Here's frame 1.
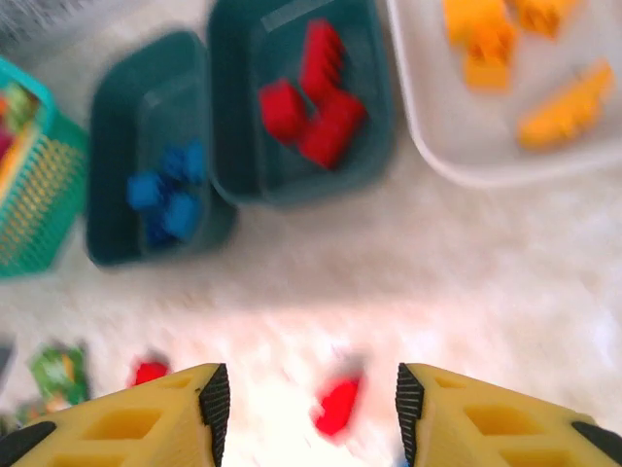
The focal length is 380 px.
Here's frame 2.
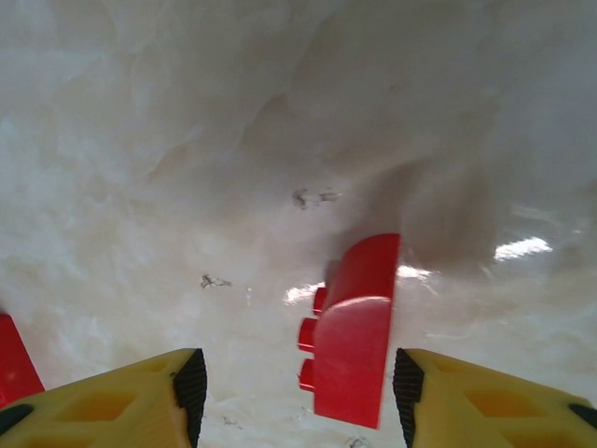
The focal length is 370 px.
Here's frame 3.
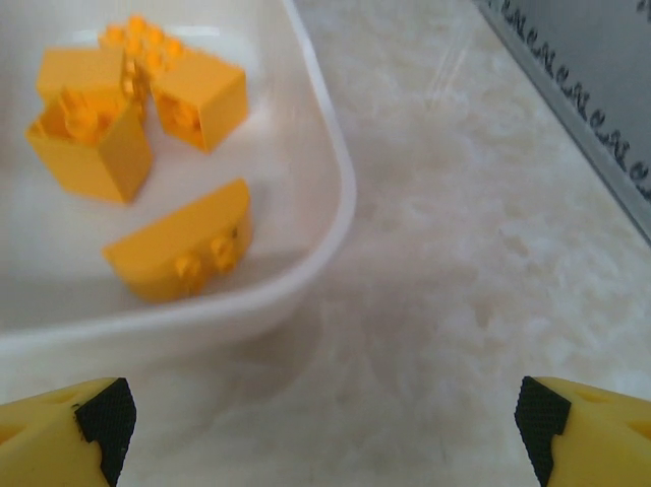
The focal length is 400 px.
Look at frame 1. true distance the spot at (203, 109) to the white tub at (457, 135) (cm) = 22.3
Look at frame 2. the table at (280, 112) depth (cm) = 10.5
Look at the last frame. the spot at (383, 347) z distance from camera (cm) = 17.7
